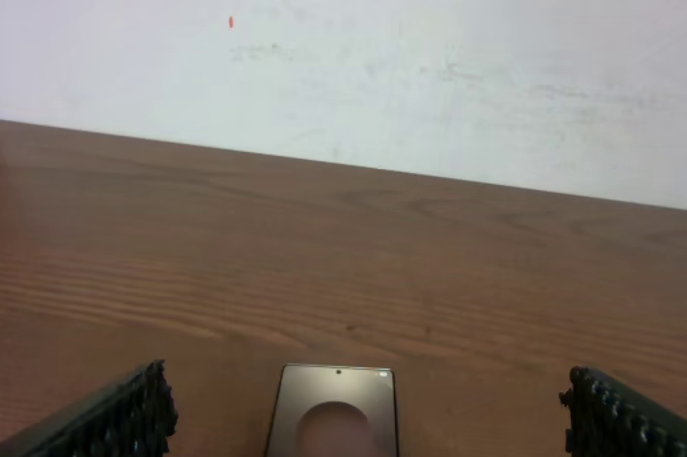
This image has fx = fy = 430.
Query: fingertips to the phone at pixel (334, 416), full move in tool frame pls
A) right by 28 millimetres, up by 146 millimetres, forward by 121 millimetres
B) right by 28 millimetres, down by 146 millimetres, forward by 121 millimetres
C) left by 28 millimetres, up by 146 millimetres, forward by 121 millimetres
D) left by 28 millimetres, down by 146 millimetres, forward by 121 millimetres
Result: D) left by 28 millimetres, down by 146 millimetres, forward by 121 millimetres
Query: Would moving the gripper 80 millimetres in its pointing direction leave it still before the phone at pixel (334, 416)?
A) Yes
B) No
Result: A) Yes
